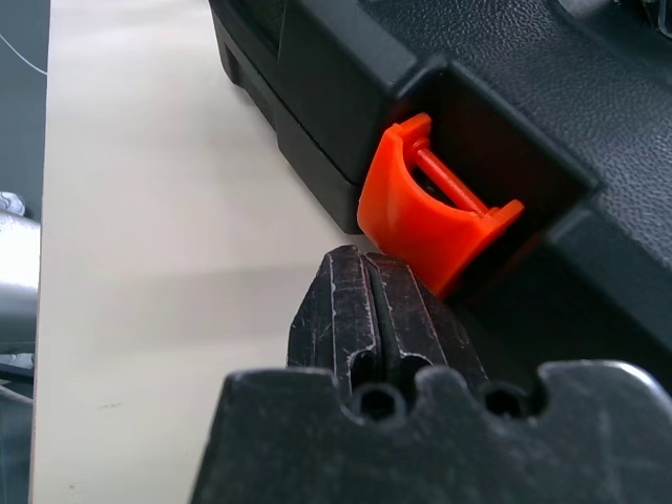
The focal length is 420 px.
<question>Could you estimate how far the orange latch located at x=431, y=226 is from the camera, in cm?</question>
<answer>Roughly 7.9 cm.</answer>
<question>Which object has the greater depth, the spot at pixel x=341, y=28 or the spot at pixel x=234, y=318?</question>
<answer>The spot at pixel x=234, y=318.</answer>
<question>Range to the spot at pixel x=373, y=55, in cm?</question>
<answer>Roughly 7.9 cm.</answer>
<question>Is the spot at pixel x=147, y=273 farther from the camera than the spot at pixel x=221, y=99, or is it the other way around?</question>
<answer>The spot at pixel x=221, y=99.</answer>
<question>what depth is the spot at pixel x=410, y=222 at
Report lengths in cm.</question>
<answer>Roughly 8.1 cm.</answer>
